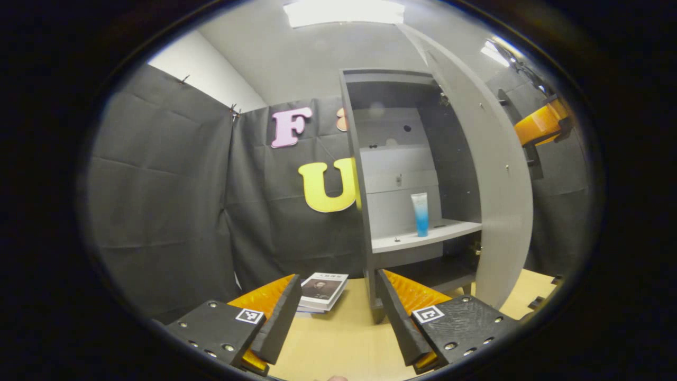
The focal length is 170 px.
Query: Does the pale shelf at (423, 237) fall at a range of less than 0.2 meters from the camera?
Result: no
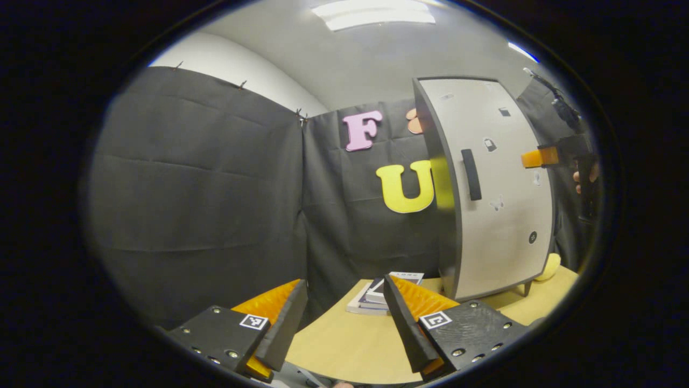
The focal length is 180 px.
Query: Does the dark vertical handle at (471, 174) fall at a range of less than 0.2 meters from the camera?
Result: no
